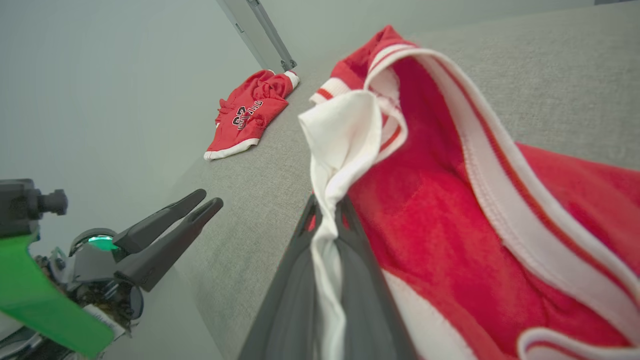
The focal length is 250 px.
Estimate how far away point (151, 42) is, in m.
0.734
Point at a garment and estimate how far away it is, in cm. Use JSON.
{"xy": [254, 104], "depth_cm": 39.6}
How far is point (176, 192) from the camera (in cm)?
43.9
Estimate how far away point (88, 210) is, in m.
0.622
